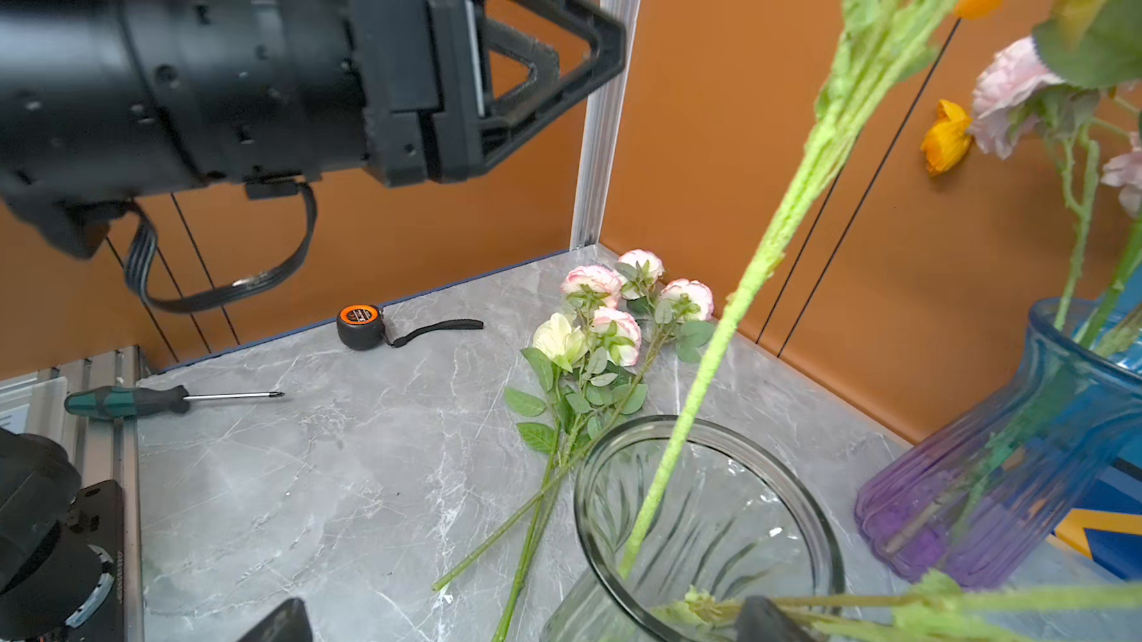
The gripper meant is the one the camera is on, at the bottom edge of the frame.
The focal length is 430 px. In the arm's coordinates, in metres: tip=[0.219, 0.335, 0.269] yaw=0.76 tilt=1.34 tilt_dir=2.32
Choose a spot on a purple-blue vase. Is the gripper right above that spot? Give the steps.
Purple-blue vase: at (963, 505)
Going straight down, the gripper lands: below the image
Gap right in the image ≈ 0.353 m
Gap up in the image ≈ 0.148 m
Image right, in the arm's axes = (cos(yaw), sin(yaw)) = (cos(0.76), sin(0.76)) = (0.725, 0.689)
Image up, in the arm's axes = (-sin(yaw), cos(yaw)) = (-0.689, 0.725)
Move = gap right × image right + gap up × image up = 0.353 × (0.725, 0.689) + 0.148 × (-0.689, 0.725) = (0.154, 0.351) m
Goal = tip + move = (0.219, 0.335) + (0.154, 0.351) = (0.373, 0.686) m
Length of the move = √(0.154² + 0.351²) = 0.383 m
Lined up (within 0.02 m)? 0.383 ≥ 0.02, so no
